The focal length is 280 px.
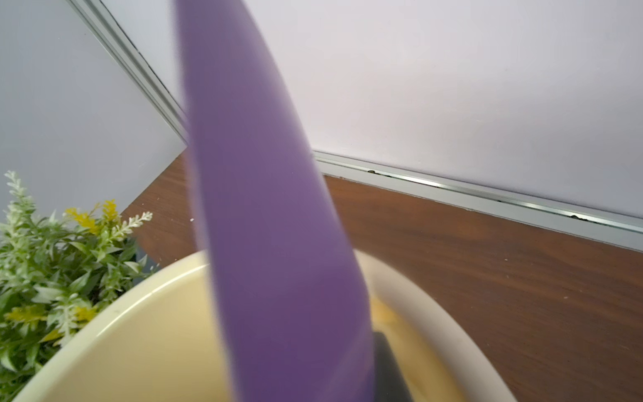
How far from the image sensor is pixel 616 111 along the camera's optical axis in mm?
203

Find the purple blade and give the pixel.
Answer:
(270, 198)

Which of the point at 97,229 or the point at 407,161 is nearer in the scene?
the point at 97,229

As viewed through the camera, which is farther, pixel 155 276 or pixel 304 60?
pixel 304 60

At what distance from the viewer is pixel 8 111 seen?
396 mm

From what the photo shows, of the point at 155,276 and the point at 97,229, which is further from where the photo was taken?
the point at 97,229

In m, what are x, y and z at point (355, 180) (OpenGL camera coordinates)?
(0.052, 0.028, -0.409)

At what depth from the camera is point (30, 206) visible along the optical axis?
20.3 centimetres

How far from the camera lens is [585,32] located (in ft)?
0.596

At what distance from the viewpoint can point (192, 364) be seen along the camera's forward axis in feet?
0.561

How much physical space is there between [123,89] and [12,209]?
14.80 inches

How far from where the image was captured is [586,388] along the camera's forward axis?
210 mm

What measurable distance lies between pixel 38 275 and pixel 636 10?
0.407m

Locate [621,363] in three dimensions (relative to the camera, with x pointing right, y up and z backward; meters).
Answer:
(0.239, -0.120, -0.212)

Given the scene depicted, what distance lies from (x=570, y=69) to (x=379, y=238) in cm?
23.0

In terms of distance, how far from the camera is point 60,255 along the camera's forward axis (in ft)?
0.656

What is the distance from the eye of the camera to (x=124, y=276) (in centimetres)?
21.3

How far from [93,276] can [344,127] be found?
0.292 meters
